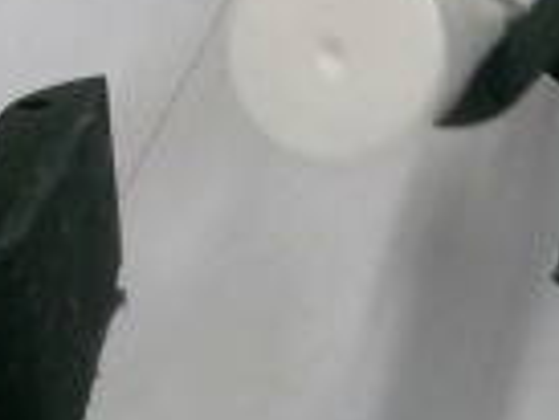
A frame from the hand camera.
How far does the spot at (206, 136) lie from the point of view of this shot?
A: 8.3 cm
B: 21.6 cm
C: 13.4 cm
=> B
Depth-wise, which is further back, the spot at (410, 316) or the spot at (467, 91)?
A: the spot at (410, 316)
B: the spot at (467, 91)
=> A
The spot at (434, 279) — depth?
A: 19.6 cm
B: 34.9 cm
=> A
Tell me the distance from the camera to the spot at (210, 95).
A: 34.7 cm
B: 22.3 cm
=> B
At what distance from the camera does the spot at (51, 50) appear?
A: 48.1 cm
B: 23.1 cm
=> B
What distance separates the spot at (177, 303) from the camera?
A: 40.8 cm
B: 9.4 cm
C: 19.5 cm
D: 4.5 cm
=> C
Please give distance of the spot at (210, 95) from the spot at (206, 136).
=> 1.3 cm
